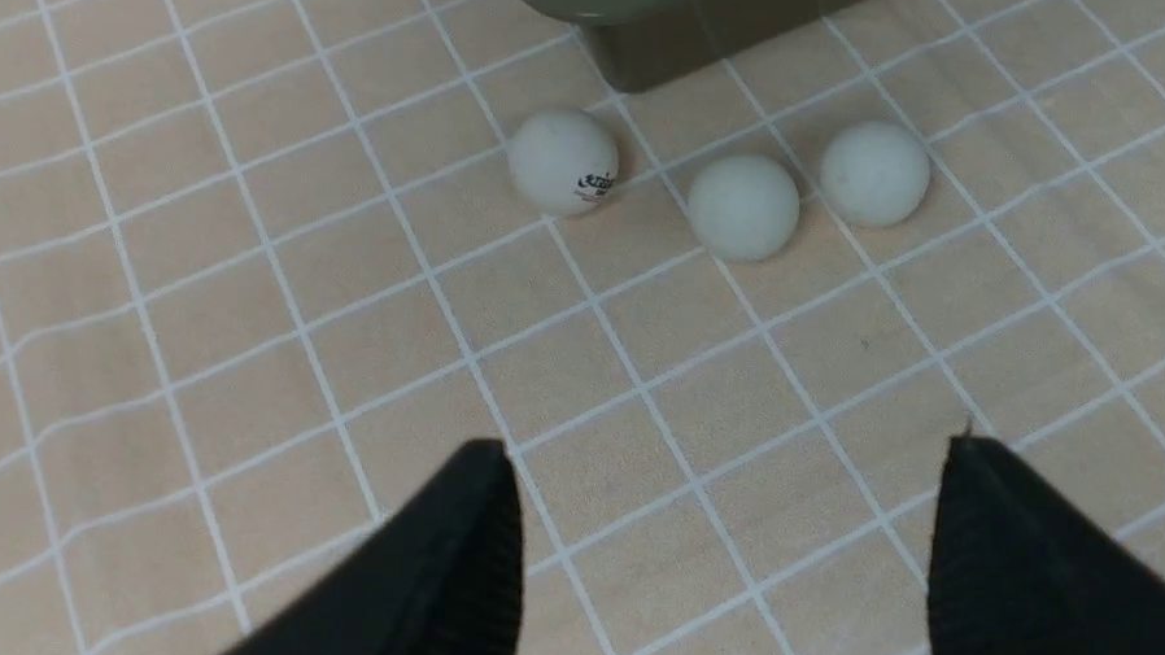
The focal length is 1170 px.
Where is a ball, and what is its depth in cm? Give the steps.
Pixel: (564, 153)
Endpoints: (525, 123), (602, 200)
Size in the image = sqrt((602 - 525)^2 + (200 - 123)^2) = 109 px
True size ≈ 3.9 cm
Depth = focal length * true size / size in the image = 1170 * 3.9 / 109 = 41.9 cm
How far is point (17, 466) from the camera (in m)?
0.396
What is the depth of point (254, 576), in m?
0.377
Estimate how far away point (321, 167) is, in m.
0.458
